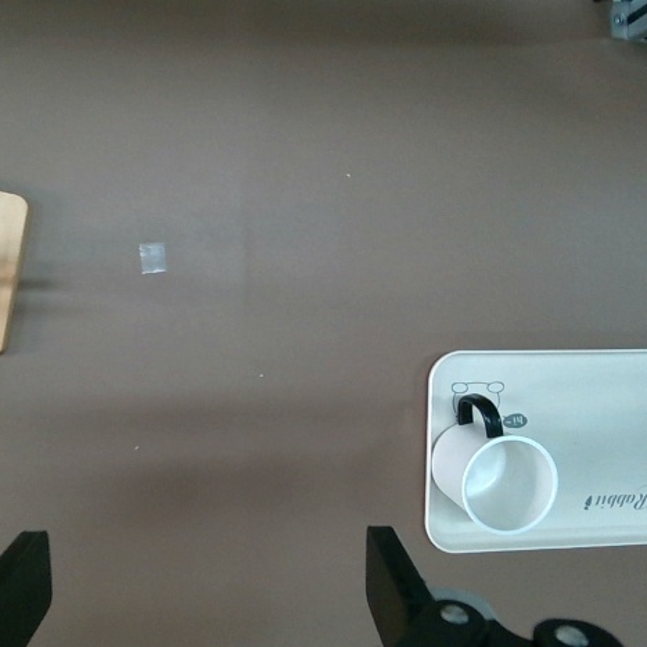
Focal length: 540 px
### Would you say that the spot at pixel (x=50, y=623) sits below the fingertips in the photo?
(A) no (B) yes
B

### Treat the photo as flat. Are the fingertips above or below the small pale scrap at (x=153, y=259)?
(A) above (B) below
B

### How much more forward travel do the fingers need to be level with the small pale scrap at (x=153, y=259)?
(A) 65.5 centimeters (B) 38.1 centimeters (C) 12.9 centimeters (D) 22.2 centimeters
B

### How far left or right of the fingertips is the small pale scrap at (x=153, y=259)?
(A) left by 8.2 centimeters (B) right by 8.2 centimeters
A

